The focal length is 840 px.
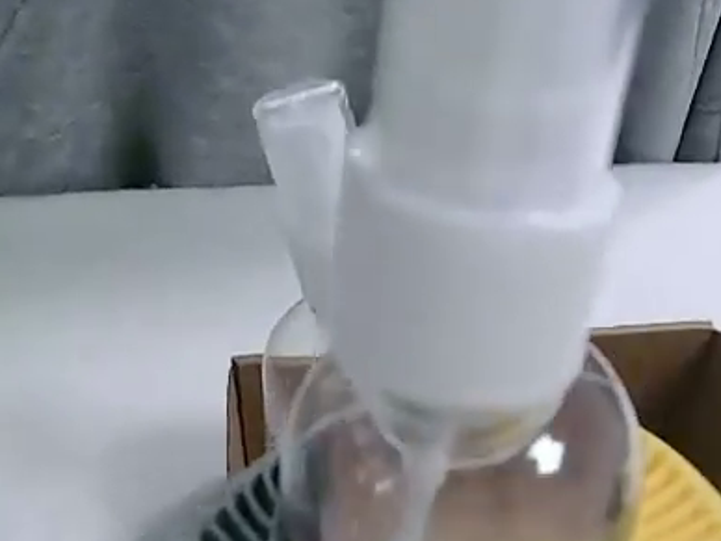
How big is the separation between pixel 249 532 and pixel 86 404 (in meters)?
0.258

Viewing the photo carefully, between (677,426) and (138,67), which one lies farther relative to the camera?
(138,67)

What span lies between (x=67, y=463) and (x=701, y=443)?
9.05 inches

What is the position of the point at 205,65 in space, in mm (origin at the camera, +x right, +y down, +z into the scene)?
(-69, -91, 394)

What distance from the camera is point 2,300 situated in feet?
1.324

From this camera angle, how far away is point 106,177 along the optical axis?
45.0 centimetres

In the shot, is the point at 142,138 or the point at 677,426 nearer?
the point at 677,426

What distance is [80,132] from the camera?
422 mm

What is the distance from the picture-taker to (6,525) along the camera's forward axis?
0.953 feet

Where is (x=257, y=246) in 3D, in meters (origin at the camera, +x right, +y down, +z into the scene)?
(-0.053, -0.012, 0.441)

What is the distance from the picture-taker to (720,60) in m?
0.458

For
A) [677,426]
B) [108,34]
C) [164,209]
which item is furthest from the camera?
[164,209]

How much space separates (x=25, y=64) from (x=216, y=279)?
122 millimetres

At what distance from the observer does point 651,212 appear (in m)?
0.476

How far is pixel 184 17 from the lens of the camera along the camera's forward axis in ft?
1.227

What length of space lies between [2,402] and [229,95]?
16.8cm

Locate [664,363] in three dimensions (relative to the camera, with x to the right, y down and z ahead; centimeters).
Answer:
(10.8, 3.3, 28.8)

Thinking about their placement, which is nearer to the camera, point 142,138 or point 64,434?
point 64,434

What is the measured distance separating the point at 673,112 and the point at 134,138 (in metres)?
0.287

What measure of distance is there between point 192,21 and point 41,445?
185 mm

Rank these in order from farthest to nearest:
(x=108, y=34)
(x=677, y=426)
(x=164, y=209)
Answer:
1. (x=164, y=209)
2. (x=108, y=34)
3. (x=677, y=426)

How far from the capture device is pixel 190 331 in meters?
0.382

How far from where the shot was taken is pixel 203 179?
0.451m
